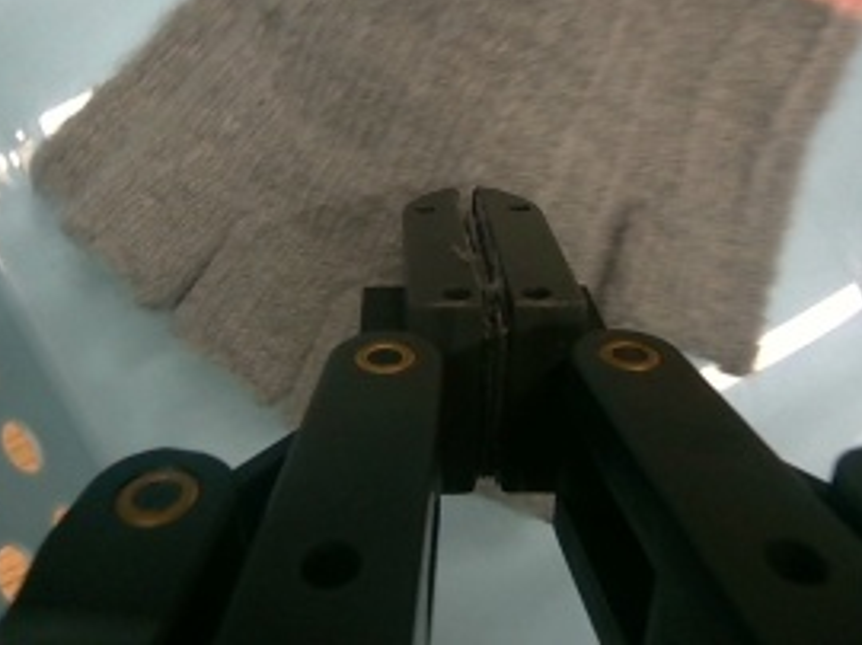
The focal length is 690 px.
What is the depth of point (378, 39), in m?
0.130
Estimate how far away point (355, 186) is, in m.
0.128
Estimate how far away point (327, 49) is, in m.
0.130
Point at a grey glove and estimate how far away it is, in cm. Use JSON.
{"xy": [461, 71], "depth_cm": 13.2}
